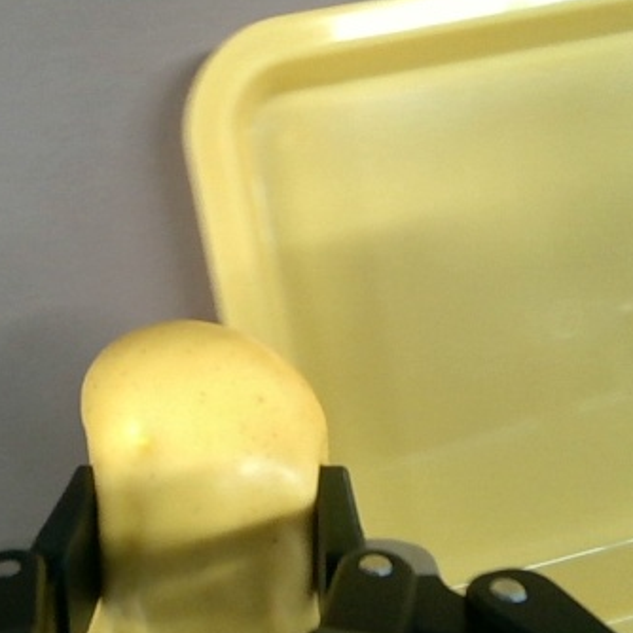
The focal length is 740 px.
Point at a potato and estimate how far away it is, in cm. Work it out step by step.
Location: (201, 442)
Edges: (99, 513), (313, 513)
Span in pixels = 313 - 99 = 214 px
True span ≈ 4.0 cm
Distance from the camera = focal length · true span / span in pixels = 740 · 4.0 / 214 = 13.8 cm
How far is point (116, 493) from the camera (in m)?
0.134
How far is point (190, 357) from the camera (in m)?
0.143
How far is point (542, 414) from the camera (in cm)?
30.3
